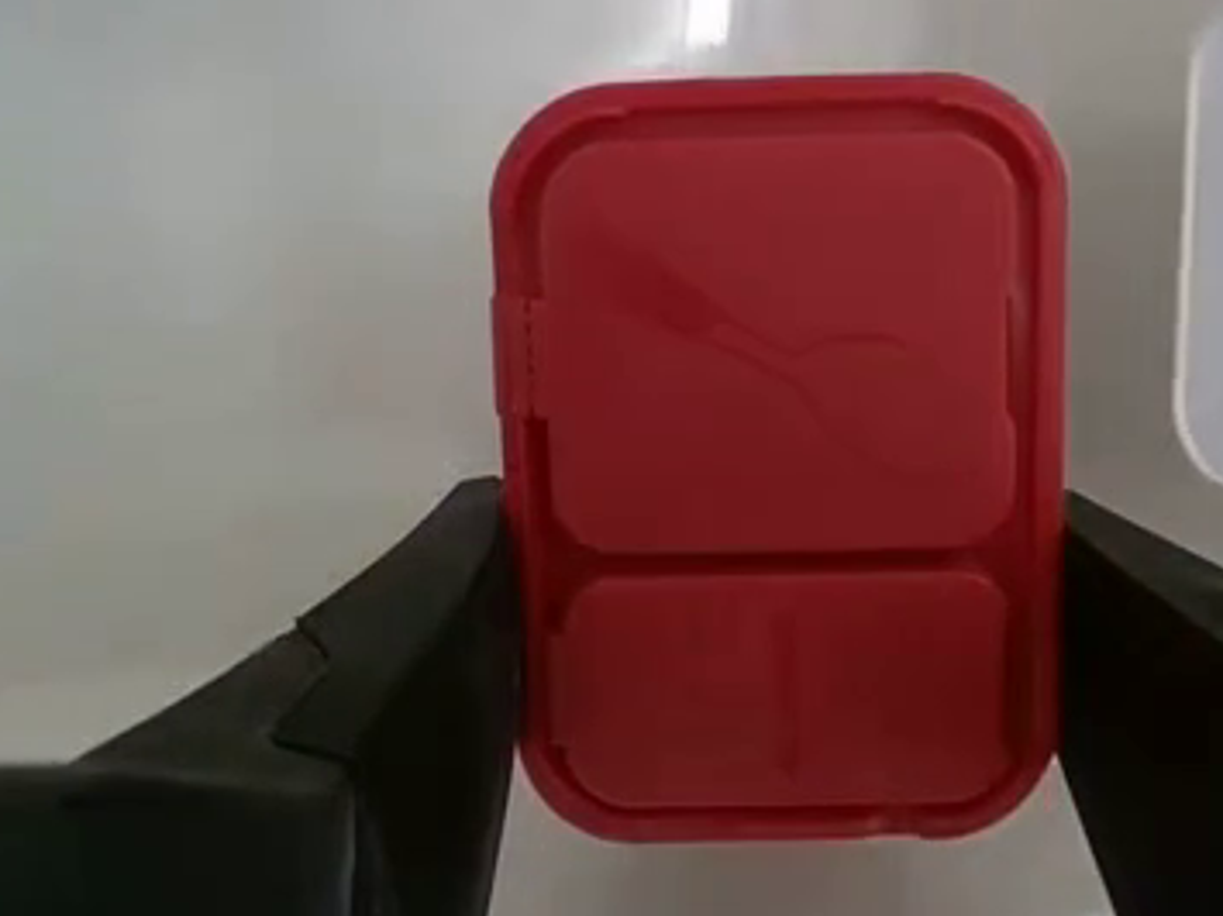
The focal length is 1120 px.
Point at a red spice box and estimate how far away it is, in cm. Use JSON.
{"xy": [783, 456], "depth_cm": 8.9}
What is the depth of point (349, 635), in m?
0.073
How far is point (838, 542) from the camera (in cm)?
9.0
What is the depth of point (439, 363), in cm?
17.4
